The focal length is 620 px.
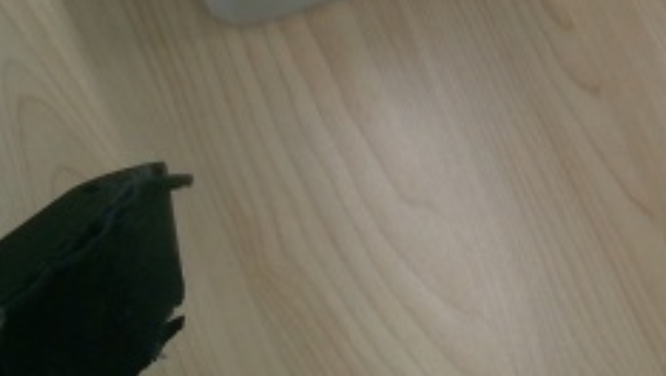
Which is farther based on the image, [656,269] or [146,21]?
[656,269]

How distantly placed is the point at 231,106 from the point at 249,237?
5.3 centimetres

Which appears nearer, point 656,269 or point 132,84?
point 132,84

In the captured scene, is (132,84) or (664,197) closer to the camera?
(132,84)

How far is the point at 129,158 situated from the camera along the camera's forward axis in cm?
25.5

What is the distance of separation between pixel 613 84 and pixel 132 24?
0.698ft

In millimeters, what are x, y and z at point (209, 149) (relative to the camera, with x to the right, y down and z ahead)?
(-48, -16, 258)

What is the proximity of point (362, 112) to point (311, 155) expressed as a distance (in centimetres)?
2.8

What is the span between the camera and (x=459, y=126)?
0.880 ft

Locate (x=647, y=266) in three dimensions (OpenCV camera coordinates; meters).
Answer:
(0.149, 0.038, 0.278)

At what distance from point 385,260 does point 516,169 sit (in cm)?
7.2

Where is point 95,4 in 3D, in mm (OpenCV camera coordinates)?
(-91, -72, 254)

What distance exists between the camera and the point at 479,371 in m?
0.269

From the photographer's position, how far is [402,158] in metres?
0.266

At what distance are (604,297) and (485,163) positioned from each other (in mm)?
85

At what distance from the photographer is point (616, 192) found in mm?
276

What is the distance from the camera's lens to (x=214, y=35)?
258 mm

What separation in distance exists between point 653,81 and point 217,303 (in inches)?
8.76

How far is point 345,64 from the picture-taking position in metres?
0.264

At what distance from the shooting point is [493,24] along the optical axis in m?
0.270

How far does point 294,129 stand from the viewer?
0.261 meters
